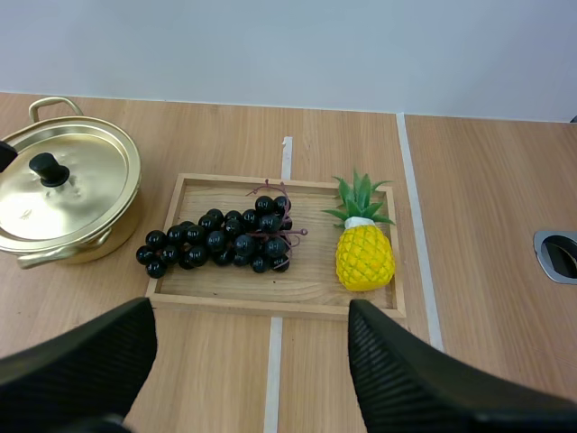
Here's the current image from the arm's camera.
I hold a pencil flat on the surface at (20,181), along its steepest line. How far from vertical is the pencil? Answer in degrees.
80°
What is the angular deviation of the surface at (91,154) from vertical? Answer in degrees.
78°
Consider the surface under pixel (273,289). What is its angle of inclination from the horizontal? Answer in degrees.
1°
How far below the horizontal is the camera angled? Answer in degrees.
60°
